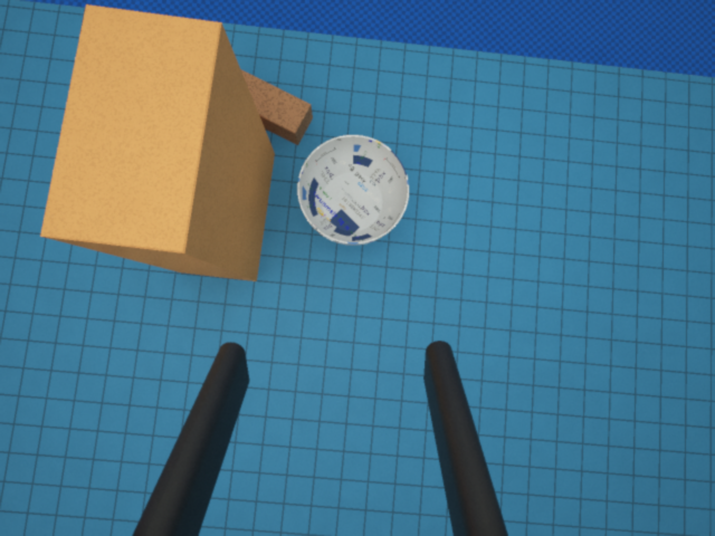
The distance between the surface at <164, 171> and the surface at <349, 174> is 8 in.
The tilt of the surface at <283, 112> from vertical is 90°.
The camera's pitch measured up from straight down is 6°.
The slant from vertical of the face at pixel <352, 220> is 90°.
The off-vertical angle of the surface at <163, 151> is 90°.
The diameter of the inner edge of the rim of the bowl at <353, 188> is 3 in.
